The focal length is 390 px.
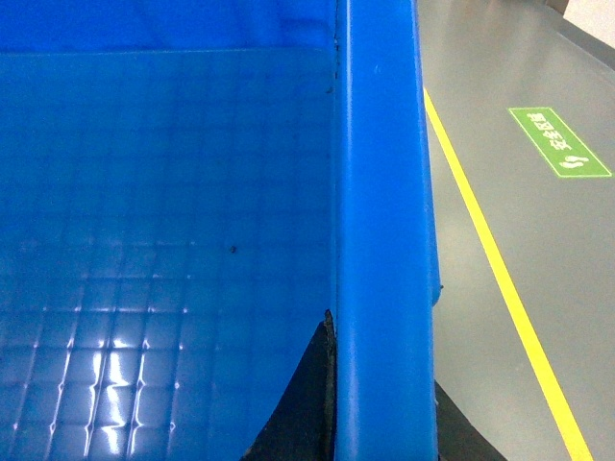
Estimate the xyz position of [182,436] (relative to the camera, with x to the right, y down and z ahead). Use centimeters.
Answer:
(-7.1, 10.6, 20.4)

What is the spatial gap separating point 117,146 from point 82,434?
177mm

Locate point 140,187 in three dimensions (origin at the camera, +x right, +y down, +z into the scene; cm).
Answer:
(-11.3, -3.3, 25.1)

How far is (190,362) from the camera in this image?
0.710 ft

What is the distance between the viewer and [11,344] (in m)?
0.225

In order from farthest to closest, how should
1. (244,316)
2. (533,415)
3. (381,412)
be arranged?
(533,415) > (244,316) > (381,412)

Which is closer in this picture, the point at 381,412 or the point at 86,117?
the point at 381,412

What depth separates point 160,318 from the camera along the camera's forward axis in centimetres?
22.6

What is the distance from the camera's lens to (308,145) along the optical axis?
25.1cm

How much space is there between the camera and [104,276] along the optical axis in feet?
0.773

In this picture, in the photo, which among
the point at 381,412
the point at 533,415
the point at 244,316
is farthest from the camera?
the point at 533,415

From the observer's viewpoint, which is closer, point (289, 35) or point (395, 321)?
point (395, 321)

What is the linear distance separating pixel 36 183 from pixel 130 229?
0.075 metres

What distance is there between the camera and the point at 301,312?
222 millimetres

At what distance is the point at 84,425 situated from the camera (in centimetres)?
20.9

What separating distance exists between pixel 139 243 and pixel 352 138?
205mm

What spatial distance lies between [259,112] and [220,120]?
27mm

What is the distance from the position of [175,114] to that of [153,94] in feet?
0.075

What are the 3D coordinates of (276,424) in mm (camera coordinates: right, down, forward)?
(-6, 30, 62)

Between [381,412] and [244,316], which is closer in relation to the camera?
[381,412]

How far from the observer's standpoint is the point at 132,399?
0.693ft

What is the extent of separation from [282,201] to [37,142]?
0.174m

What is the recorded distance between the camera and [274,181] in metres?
0.247
